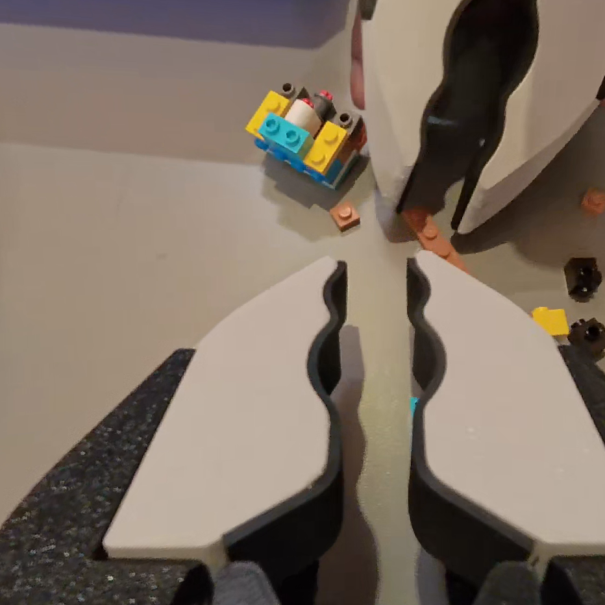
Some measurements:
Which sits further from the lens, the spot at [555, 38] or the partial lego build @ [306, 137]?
partial lego build @ [306, 137]
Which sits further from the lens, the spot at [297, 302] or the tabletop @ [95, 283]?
tabletop @ [95, 283]
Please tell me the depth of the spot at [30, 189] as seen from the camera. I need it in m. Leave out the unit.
0.208
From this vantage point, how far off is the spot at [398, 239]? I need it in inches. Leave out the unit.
7.1
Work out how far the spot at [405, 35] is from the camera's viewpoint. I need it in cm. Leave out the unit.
14.0
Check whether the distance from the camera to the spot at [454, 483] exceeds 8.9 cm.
Nope.
